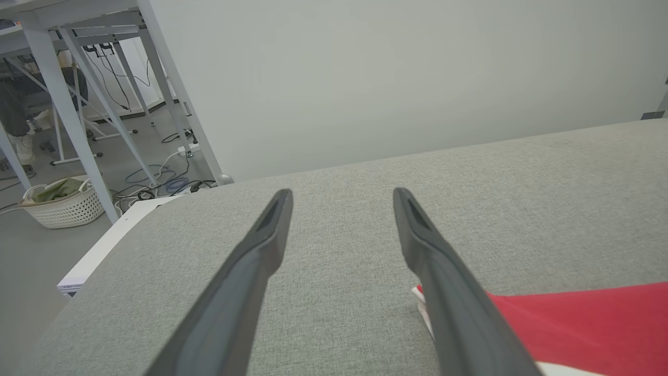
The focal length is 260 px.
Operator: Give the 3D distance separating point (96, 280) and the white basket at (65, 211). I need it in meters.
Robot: Best guess: 1.101 m.
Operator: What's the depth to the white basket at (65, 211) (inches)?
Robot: I'd estimate 40.6 in.
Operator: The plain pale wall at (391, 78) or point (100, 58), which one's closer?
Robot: Closer: the plain pale wall at (391, 78)
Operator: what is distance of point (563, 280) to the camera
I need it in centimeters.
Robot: 20.6 cm.
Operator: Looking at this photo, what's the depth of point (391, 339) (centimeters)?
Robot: It's about 19.3 cm away.
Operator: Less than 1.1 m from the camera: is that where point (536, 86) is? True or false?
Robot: true
